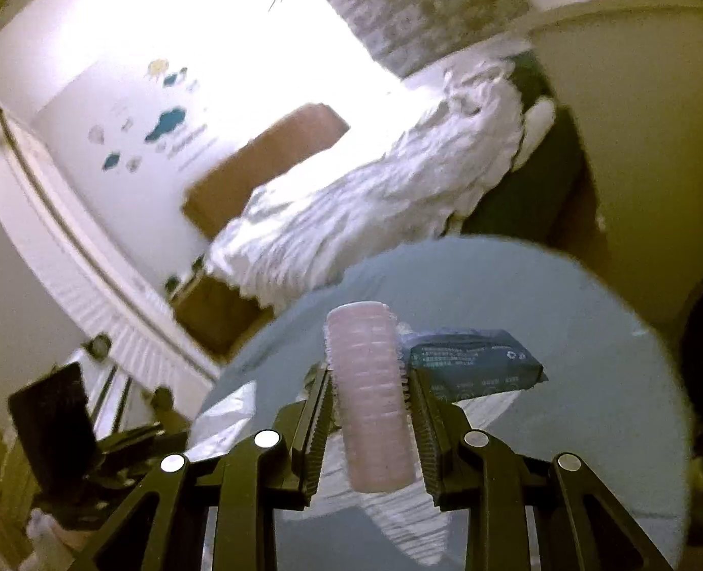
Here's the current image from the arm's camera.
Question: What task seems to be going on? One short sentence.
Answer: The gripper seems to be picking up or moving a pink hair roller over a table.

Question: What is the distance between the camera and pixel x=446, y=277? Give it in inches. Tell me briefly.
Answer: That's 12.4 inches.

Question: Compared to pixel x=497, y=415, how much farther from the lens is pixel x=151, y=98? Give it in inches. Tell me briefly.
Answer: 66.6 inches more distance.

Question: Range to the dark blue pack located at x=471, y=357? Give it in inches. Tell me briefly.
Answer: About 5.0 inches.

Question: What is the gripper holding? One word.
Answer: Roller

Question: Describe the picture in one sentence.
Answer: A black gripper holds a pink cylinder above a round blue-grey table with a dark blue pack on it, in a bedroom with a bed covered in rumpled white bedding.

